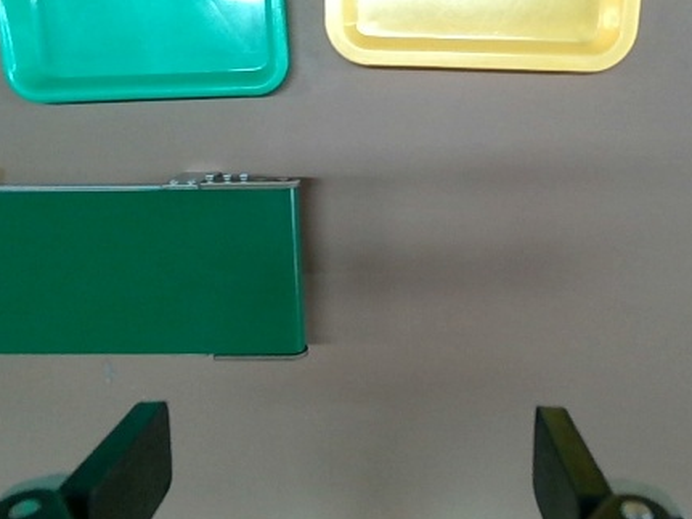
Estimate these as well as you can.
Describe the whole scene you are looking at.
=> You are looking down at a plain grey-beige surface with a shiny green tray and a yellow tray partly in view along the top. A flat, dark green conveyor belt with metal edging comes in from the left. Your two dark gripper fingers show at the bottom corners.
The long dark green belt at pixel (92, 267) is how far from the camera? I need it in cm.
=> 53.0 centimetres
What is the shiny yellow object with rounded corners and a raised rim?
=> A yellow tray
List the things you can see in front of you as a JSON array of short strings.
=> ["green tray", "yellow tray", "dark green conveyor belt with metal edges", "grey-beige surface", "two dark gripper fingers"]
